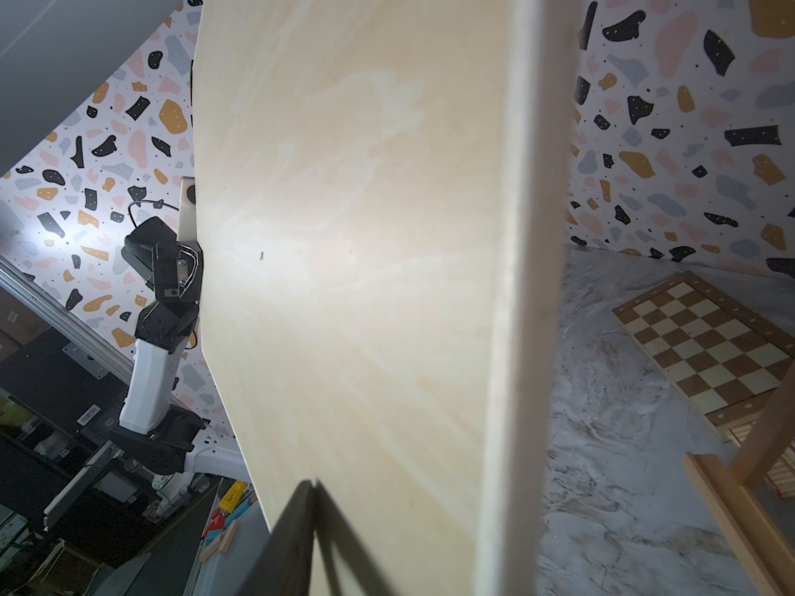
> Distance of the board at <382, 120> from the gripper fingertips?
8.8cm.
